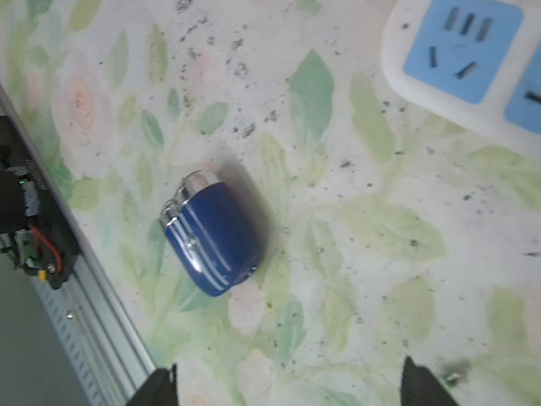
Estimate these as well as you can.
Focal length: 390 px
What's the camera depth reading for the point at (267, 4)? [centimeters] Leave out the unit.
23.0
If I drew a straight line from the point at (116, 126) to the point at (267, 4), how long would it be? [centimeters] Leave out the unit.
18.6
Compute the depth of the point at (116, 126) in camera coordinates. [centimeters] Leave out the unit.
34.8
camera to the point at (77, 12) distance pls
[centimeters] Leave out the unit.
36.3
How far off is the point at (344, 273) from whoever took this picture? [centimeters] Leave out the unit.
22.6
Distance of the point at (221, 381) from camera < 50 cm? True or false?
True.
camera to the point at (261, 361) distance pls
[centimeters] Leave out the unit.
27.8
